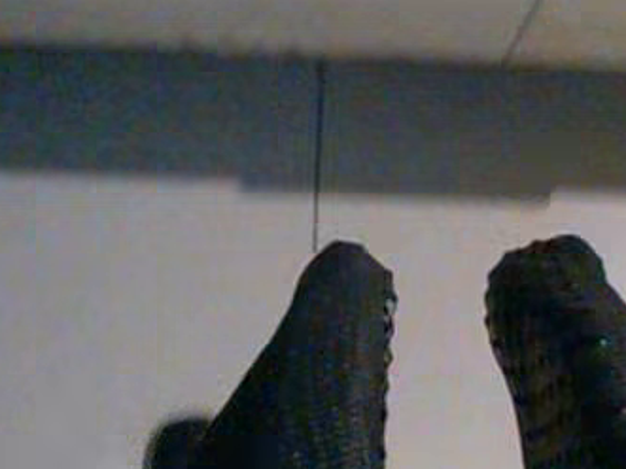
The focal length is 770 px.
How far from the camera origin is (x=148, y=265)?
677 mm

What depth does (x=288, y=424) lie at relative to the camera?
6.5 cm

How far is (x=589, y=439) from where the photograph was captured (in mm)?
64

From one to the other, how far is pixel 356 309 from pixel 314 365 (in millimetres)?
13

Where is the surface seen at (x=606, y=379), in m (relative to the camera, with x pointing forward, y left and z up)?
(0.066, -0.026, -0.013)

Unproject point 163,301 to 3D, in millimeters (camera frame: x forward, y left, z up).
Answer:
(669, 126, -57)

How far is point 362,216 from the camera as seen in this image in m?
0.672

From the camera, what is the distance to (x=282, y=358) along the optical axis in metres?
0.073

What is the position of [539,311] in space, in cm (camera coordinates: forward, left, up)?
(7.9, -2.4, -0.8)

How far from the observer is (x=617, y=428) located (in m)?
0.062

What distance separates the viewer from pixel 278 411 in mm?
66

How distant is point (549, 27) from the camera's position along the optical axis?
579 mm

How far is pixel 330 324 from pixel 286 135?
2.035 ft

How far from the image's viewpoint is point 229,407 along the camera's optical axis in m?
0.072
